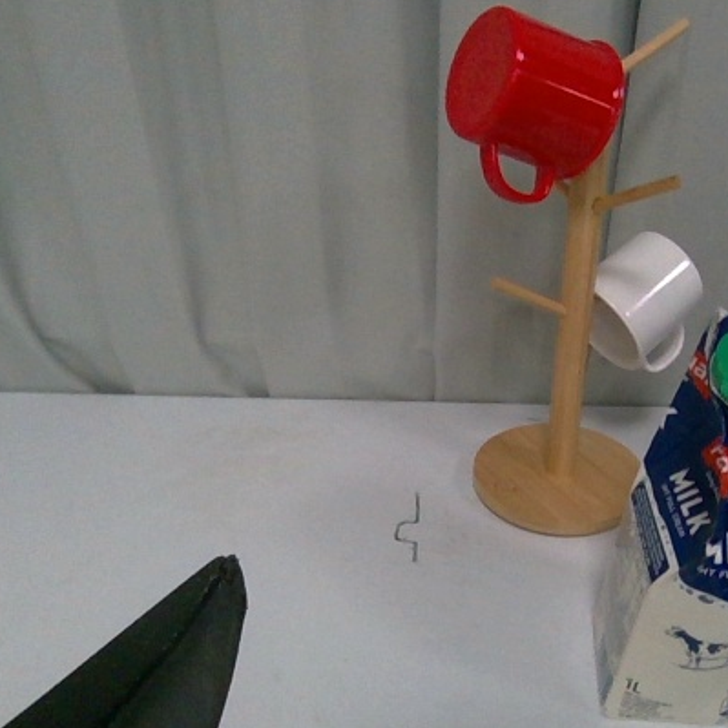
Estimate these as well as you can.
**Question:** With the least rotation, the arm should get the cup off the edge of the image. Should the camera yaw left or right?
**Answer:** Left.

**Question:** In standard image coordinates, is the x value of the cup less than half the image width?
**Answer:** No.

